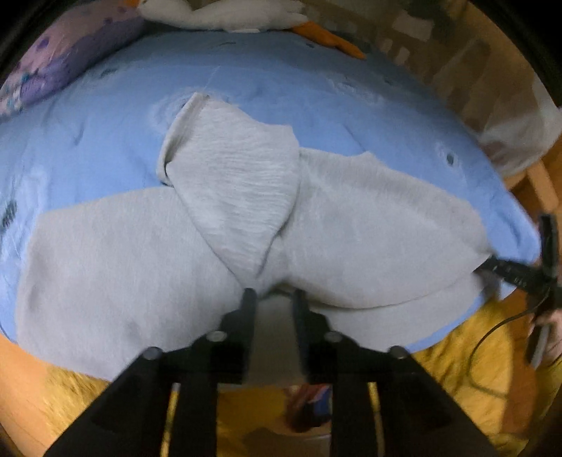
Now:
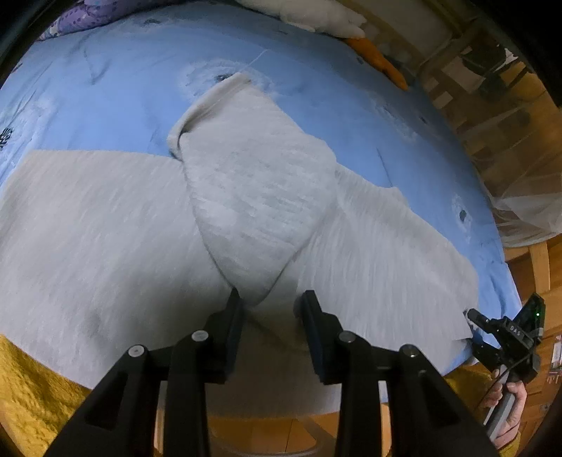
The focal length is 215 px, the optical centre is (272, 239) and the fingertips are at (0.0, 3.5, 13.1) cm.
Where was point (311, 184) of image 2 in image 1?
[280, 173]
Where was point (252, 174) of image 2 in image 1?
[230, 180]
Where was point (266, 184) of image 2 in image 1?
[243, 184]
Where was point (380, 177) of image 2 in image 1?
[351, 147]
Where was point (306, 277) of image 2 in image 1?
[299, 249]
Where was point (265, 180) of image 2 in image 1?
[241, 181]
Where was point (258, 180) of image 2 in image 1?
[236, 184]
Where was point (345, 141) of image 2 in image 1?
[311, 125]
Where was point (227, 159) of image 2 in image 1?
[207, 174]
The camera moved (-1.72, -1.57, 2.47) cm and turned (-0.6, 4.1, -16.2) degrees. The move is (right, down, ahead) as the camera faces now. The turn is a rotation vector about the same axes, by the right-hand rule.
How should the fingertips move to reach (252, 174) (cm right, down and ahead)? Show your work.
Match in image 1: (230, 180)
Lens distortion: small
Corrected for the turn = (230, 180) rotated by (0.6, -4.1, 16.2) degrees = (233, 165)
Disparity in x = 233 - 252 = -19 px
Pixels from centre = 233 - 272 = -39 px
Depth = (focal length · move right - pixels from centre · move ahead) / disparity = (215 · (-1.72) - (-39) · 2.47) / (-19) = (-369.8 - (-96.33)) / (-19) = -273.47 / (-19) = 14.4 cm
Right of the camera ≈ -1.4 cm
Down from the camera ≈ -4.6 cm
From the fingertips = (right, down, depth) - fingertips = (-1.4, -4.6, 14.4) - (0.0, 3.5, 13.1) = (-1.4, -8.1, 1.3) cm
If I closed now, would that point be between the fingertips? no
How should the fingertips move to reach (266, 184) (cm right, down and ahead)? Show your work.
Match in image 1: (243, 184)
Lens distortion: small
Corrected for the turn = (243, 184) rotated by (0.6, -4.1, 16.2) degrees = (244, 173)
Disparity in x = 244 - 266 = -22 px
Pixels from centre = 244 - 272 = -28 px
Depth = (focal length · move right - pixels from centre · move ahead) / disparity = (215 · (-1.72) - (-28) · 2.47) / (-22) = (-369.8 - (-69.16)) / (-22) = -300.64 / (-22) = 13.7 cm
Right of the camera = (x - centre x) · depth / focal length = (266 - 272) · 13.7 / 215 = -0.4 cm
Down from the camera = (y - centre y) · depth / focal length = (184 - 239) · 13.7 / 215 = -3.5 cm
From the fingertips = (right, down, depth) - fingertips = (-0.4, -3.5, 13.7) - (0.0, 3.5, 13.1) = (-0.4, -7.0, 0.6) cm
If I closed now, would that point be between the fingertips? no
